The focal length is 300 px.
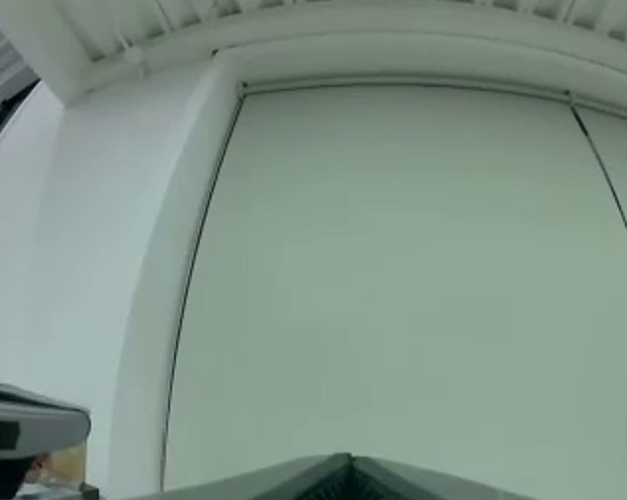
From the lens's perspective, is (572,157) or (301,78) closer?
(572,157)

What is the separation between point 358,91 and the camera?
1.42m

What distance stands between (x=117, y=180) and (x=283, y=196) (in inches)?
26.79

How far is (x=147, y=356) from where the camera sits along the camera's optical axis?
2.739ft

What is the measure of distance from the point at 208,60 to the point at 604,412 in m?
2.28

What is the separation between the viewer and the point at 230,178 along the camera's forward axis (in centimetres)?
126.3

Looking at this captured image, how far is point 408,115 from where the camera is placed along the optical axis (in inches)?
50.44

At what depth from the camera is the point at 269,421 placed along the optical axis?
2.539ft

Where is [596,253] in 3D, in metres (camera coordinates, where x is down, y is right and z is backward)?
(-0.036, 1.028, -0.826)

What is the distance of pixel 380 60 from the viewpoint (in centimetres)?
139.1

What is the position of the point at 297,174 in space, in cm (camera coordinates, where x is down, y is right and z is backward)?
(-29.8, -6.4, -120.2)

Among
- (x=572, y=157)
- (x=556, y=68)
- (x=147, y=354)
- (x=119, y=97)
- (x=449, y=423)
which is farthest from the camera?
(x=119, y=97)

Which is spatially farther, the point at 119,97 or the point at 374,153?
the point at 119,97

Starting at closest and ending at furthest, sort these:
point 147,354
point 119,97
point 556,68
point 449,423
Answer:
point 449,423 → point 147,354 → point 556,68 → point 119,97

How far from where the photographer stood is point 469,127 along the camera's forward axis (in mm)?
1200

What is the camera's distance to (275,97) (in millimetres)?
1497

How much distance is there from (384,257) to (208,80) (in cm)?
114.4

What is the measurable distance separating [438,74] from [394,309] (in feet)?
4.15

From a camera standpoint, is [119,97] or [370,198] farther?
[119,97]

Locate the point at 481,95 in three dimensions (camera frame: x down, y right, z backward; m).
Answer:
(-0.797, 0.794, -1.304)

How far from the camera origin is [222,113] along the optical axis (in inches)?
54.29

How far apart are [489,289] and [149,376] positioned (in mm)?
1109

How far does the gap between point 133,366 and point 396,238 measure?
915 millimetres
